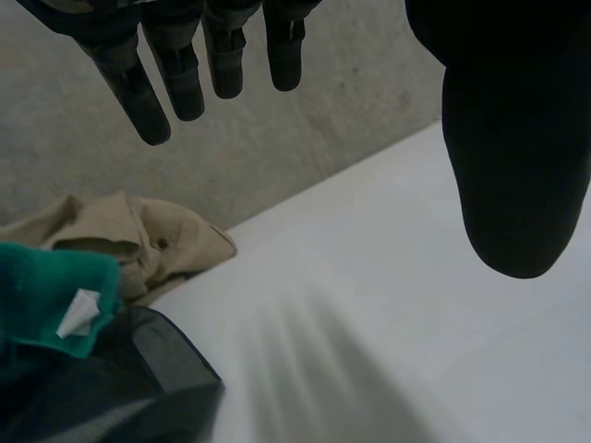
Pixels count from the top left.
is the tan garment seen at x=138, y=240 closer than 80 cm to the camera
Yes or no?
yes
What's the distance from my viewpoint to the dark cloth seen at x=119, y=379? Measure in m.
Close to 0.235 m.
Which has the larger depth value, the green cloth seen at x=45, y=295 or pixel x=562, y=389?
The green cloth seen at x=45, y=295, it's more distant.
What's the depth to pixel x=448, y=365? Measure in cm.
22.4 cm or so.
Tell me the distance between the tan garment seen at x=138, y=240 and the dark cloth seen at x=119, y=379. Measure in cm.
It's about 25.9 cm.
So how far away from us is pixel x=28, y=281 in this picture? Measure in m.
Somewhere near 0.315 m.
